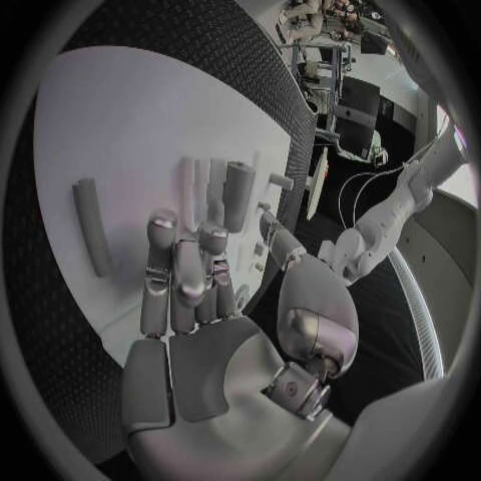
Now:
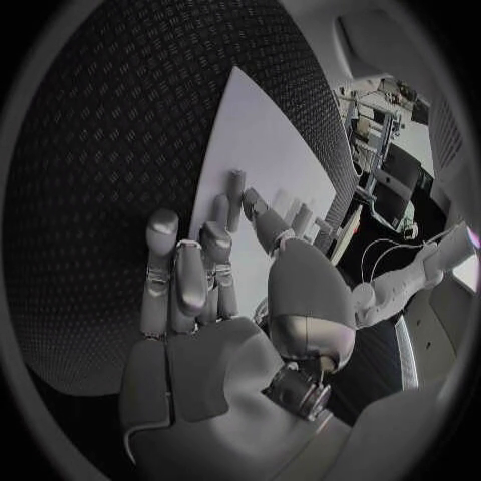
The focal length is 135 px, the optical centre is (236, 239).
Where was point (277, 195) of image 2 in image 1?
[182, 169]
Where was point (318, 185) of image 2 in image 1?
[259, 131]
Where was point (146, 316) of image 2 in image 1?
on the gripper
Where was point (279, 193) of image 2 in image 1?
[185, 164]
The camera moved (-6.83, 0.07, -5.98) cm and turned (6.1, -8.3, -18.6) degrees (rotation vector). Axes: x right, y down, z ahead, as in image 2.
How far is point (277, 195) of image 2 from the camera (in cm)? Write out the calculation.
In image 1: (182, 169)
Lens distortion: too large to triangulate
Depth by eye ≈ 17.1 cm
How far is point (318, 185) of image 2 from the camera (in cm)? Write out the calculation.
In image 1: (259, 131)
Lens distortion: too large to triangulate
Depth by eye ≈ 22.6 cm
